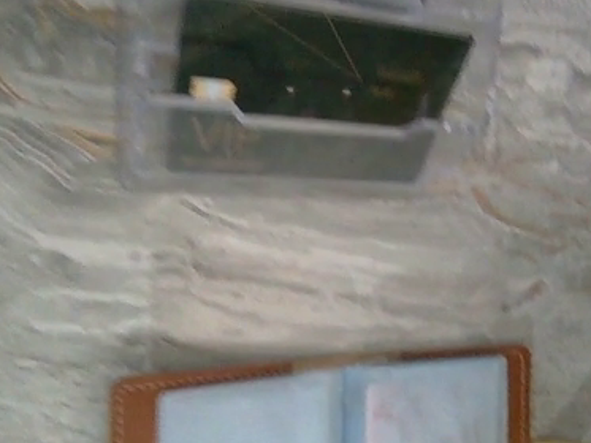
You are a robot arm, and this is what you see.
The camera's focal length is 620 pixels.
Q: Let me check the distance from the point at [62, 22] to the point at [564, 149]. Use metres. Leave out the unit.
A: 0.193
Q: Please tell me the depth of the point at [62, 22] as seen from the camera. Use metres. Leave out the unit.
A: 0.196
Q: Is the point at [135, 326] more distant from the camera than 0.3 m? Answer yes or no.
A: no
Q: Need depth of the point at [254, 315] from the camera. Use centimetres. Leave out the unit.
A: 21.0
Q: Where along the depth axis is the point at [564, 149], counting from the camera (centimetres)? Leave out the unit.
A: 25.3
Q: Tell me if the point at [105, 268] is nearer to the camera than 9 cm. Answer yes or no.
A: no
